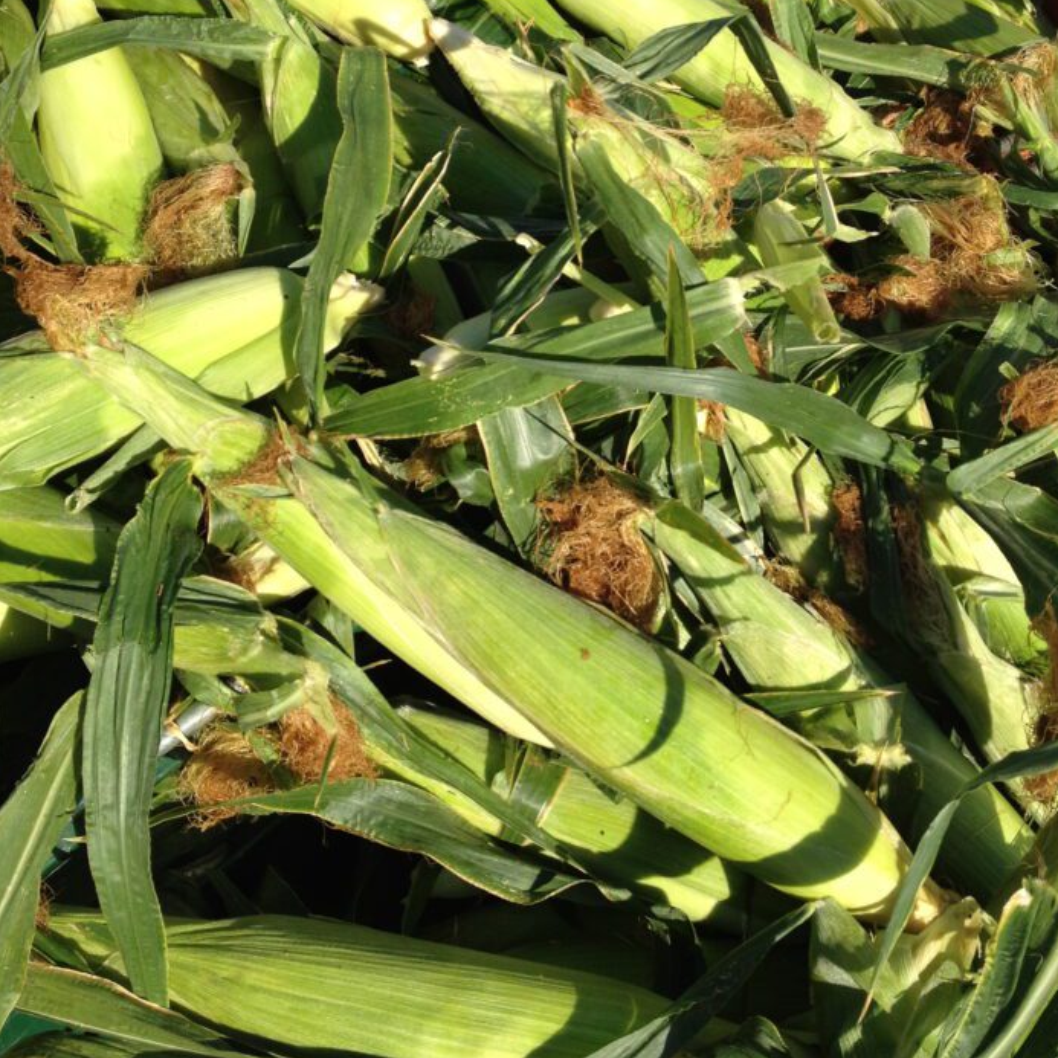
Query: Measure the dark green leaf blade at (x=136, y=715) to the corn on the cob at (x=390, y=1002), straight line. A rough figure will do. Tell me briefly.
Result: I'd say 0.11 m.
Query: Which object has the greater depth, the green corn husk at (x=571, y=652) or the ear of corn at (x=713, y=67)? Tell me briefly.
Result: I'd go with the ear of corn.
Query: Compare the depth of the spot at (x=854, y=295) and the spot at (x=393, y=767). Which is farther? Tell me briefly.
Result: My answer is the spot at (x=854, y=295).
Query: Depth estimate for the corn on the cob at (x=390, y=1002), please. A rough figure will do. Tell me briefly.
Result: Around 0.52 m.
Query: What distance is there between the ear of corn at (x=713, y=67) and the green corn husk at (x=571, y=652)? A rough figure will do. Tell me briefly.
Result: About 0.25 m, straight-line.
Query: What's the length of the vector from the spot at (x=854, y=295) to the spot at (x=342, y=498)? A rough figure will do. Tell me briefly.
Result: Approximately 0.22 m.
